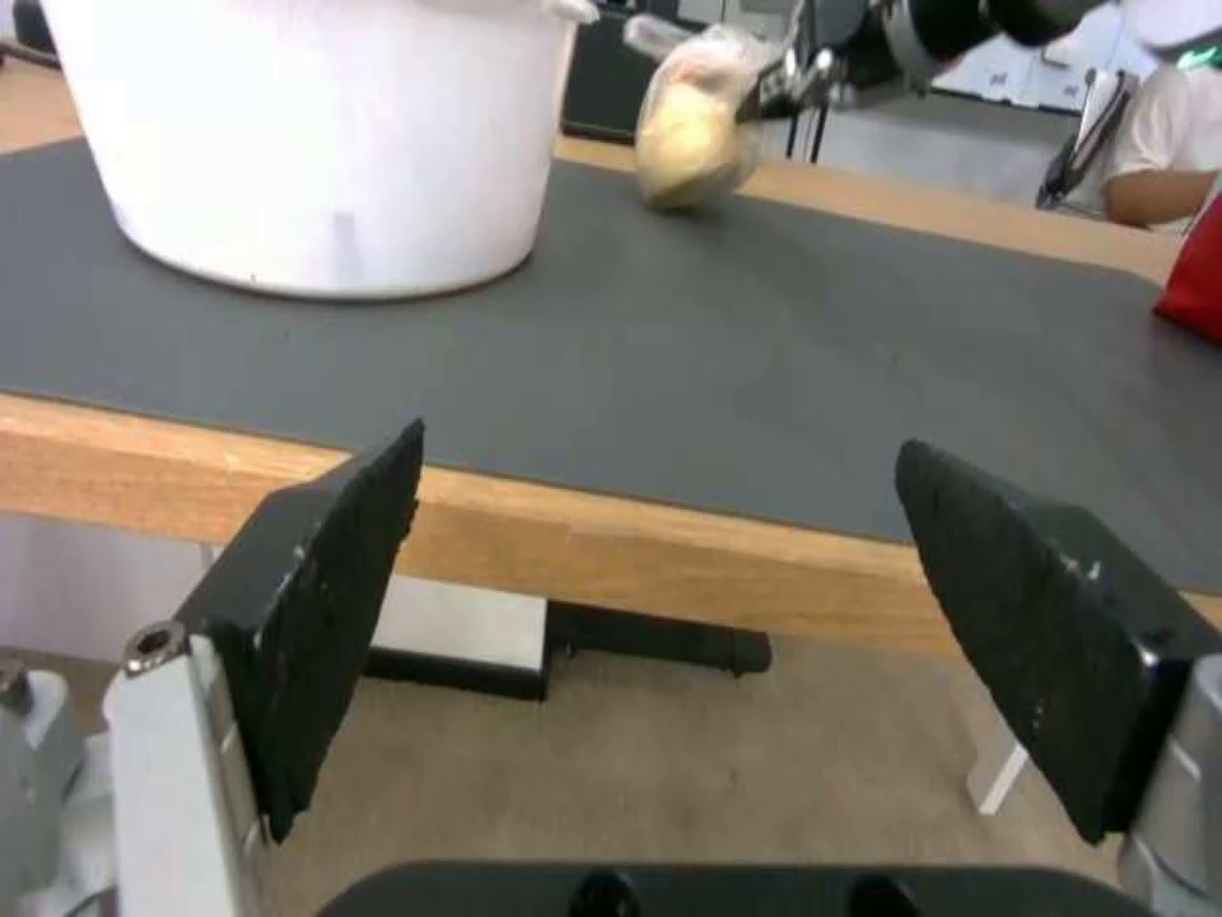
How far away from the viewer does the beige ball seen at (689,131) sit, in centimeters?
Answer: About 41.6 cm.
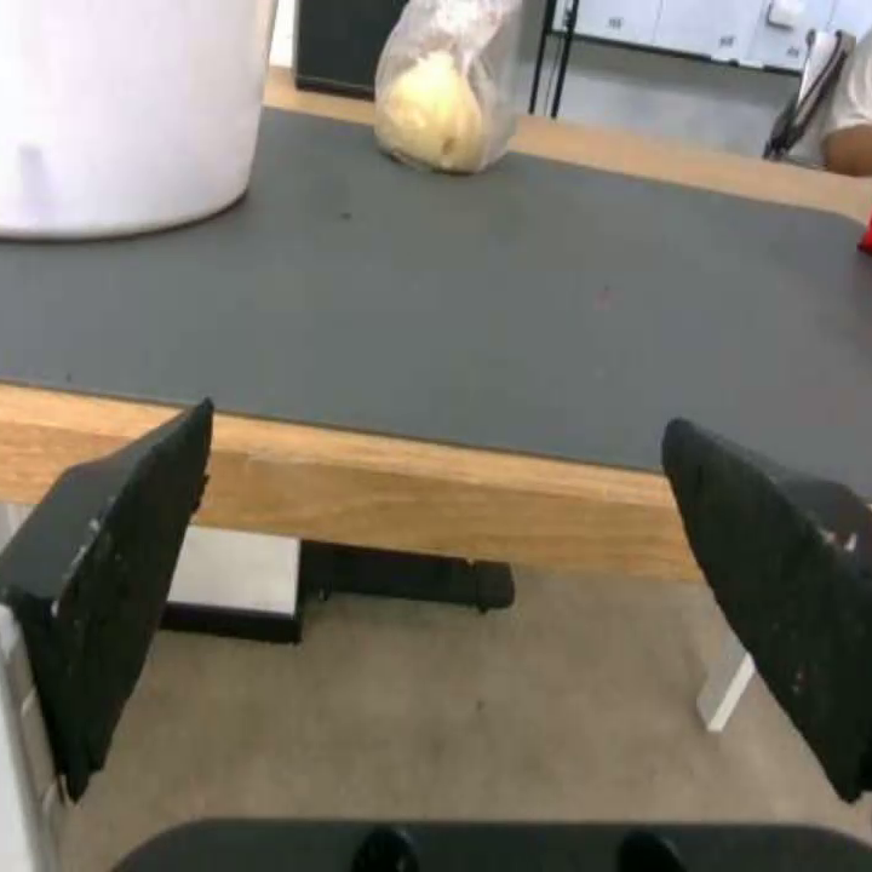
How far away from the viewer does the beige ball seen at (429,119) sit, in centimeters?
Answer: About 40.8 cm.
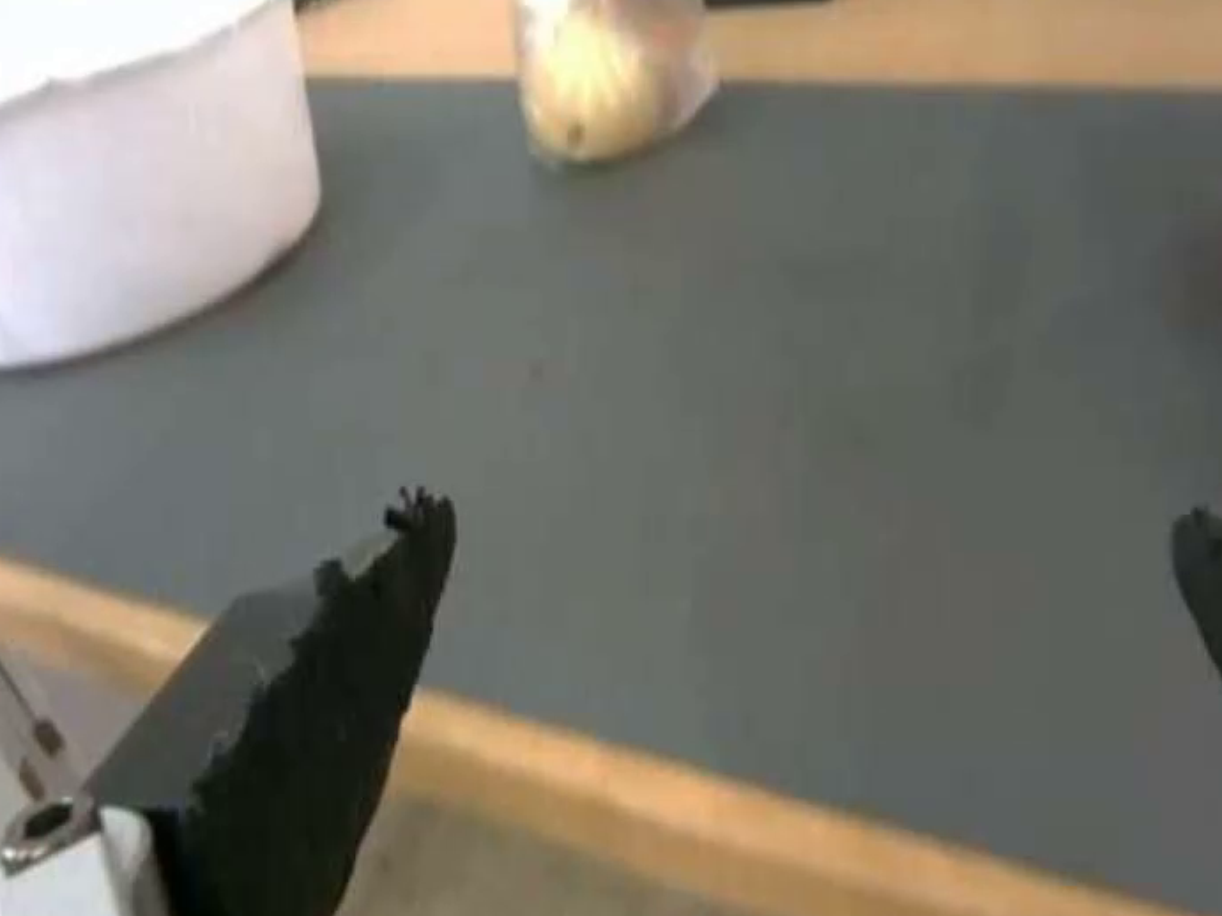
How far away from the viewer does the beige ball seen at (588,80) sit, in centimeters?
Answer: About 46.6 cm.
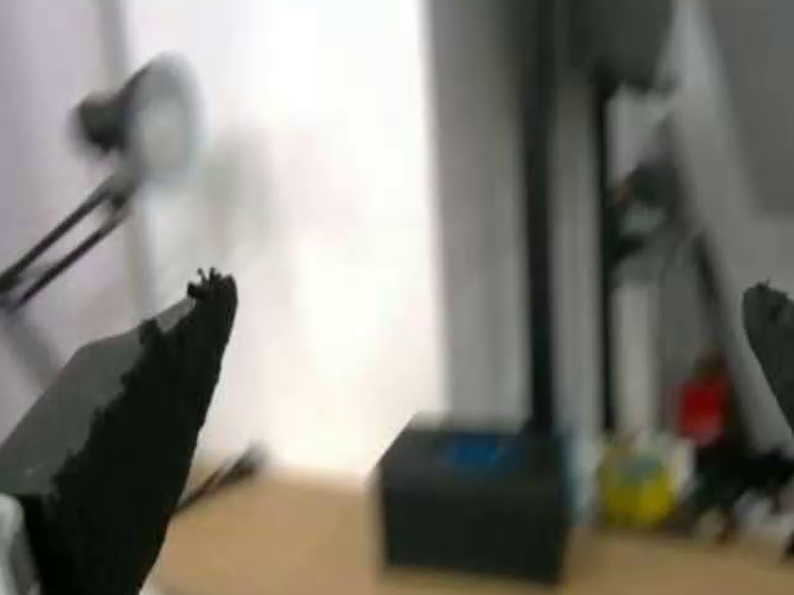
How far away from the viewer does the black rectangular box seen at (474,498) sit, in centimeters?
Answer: About 63.1 cm.
